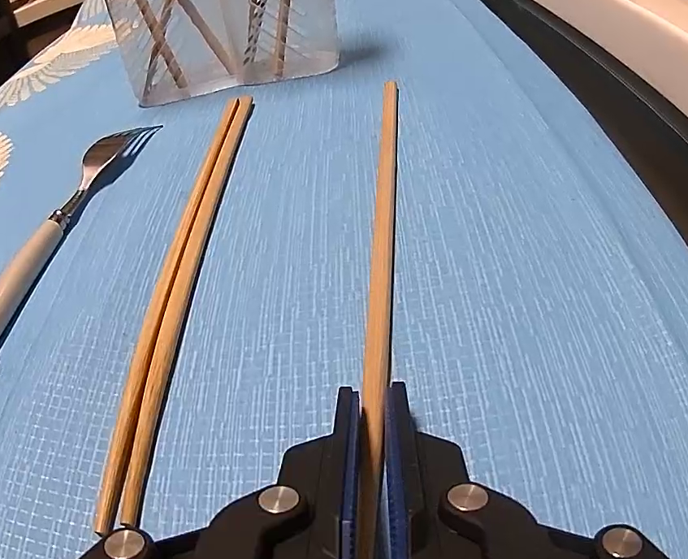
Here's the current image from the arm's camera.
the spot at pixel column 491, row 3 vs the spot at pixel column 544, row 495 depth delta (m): 0.357
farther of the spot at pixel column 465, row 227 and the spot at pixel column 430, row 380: spot at pixel column 465, row 227
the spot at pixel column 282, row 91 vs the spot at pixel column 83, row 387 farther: spot at pixel column 282, row 91
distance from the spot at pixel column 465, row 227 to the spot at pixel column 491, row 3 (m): 0.416
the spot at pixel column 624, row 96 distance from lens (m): 0.248
